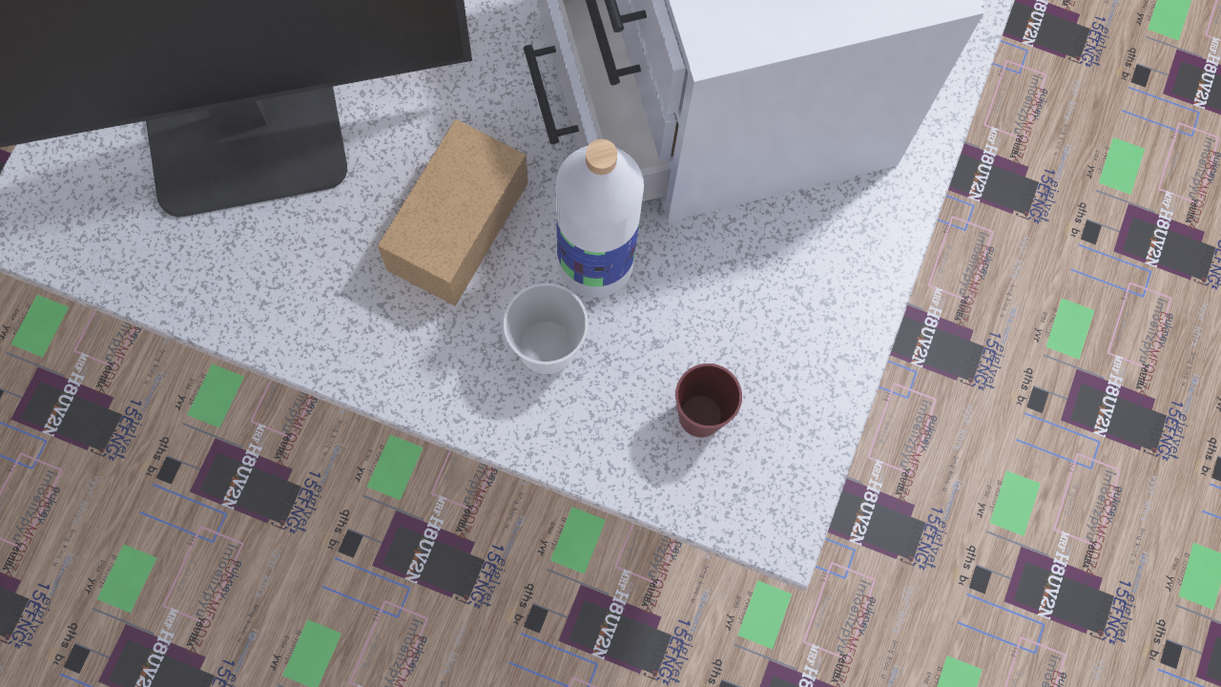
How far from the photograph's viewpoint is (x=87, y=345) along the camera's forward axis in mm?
2485

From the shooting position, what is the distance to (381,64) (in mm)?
1576

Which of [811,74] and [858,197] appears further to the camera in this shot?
[858,197]

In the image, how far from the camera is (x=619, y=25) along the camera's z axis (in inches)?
55.09

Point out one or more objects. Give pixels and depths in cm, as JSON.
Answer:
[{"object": "bottle", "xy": [597, 218], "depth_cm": 141.1}]

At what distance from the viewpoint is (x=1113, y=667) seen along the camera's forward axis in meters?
2.39

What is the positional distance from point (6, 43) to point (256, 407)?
1.16 metres

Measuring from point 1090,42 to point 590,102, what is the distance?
1.47m

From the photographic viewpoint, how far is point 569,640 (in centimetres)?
237.2

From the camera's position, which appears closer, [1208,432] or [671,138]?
[671,138]

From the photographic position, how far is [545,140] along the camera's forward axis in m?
1.69

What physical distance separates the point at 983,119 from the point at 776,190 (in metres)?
1.13

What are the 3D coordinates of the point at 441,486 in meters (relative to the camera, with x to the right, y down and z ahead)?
(-0.288, 0.242, 2.436)

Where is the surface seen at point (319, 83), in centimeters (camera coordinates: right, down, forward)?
(-32.3, -28.8, 158.7)

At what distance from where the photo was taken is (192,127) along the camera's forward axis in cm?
167.4

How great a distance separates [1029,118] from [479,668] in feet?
4.61

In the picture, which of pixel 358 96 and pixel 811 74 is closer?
pixel 811 74

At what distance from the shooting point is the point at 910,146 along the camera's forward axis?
5.592 ft
